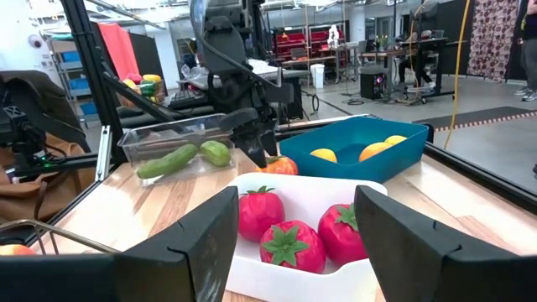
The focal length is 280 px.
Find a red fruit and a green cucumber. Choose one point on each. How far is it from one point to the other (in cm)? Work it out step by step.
Red fruit: pixel (291, 248), depth ≈ 26.8 cm
Green cucumber: pixel (163, 166), depth ≈ 57.5 cm
Gap in the image plane ≈ 25.3 cm
Depth gap = 57.5 - 26.8 = 30.7 cm
Straight-line distance = √(gap in the image plane² + depth gap²) = √(25.3² + 30.7²) = 39.8 cm
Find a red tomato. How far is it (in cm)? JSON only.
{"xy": [340, 236], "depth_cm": 28.1}
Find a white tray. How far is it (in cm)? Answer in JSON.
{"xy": [265, 281], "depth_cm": 25.7}
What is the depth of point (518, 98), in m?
3.82
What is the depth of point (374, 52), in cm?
413.6
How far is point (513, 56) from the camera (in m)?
3.96
